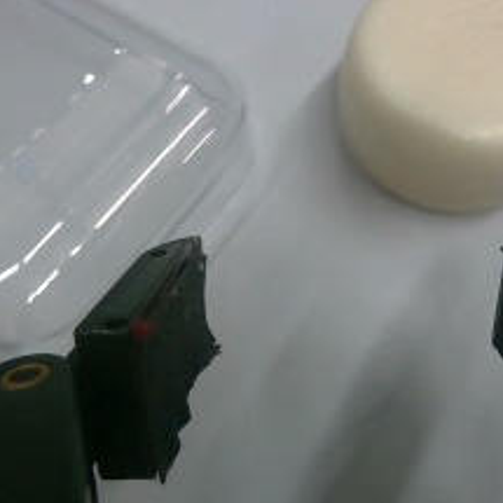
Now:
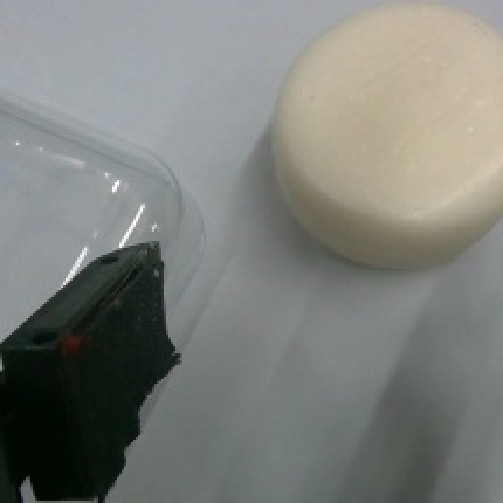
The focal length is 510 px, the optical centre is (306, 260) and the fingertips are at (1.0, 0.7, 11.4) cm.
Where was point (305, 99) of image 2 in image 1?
[385, 20]
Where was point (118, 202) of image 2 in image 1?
[181, 105]
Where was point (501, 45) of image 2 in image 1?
out of view
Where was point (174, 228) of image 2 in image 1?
[230, 137]
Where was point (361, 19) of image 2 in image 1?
out of view
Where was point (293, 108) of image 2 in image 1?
[373, 26]
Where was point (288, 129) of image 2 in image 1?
[366, 42]
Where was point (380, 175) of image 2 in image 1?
[447, 93]
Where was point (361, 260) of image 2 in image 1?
[405, 194]
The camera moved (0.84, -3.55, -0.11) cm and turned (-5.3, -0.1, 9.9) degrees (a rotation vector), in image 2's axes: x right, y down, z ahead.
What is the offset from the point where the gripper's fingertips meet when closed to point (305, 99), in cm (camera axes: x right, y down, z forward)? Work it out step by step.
Match in image 1: (385, 20)
Lens distortion: small
Corrected for the turn = (385, 20) rotated by (5.3, 0.1, -9.9) degrees = (341, -51)
Shift in y = -51 − 99 = -150 px
Pixels from centre = -51 − 260 = -311 px
Depth = (focal length × move down − pixels from centre × move ahead) / shift = (510 × (-3.55) − (-311) × (-0.11)) / (-150) = (-1810.5 − 34.21) / (-150) = -1844.71 / (-150) = 12.3 cm
Right of the camera = (x − centre x) × depth / focal length = (305 − 306) × 12.3 / 510 = 0.0 cm
Down from the camera = (y − centre y) × depth / focal length = (99 − 260) × 12.3 / 510 = -3.9 cm
Offset = (right, down, depth) − fingertips = (0.0, -3.9, 12.3) − (1.0, 0.7, 11.4) = (-1.0, -4.6, 0.9) cm
Between the fingers? no
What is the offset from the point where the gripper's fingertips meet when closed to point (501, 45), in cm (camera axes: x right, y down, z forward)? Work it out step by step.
Match in image 1: out of view, so can't triangulate
Depth by eye ≈ 12.1 cm
Right of the camera = (x − centre x) × depth / focal length = (501 − 306) × 12.1 / 510 = 4.6 cm
Down from the camera = (y − centre y) × depth / focal length = (45 − 260) × 12.1 / 510 = -5.1 cm
Offset = (right, down, depth) − fingertips = (4.6, -5.1, 12.1) − (1.0, 0.7, 11.4) = (3.6, -5.8, 0.7) cm
Between the fingers? no
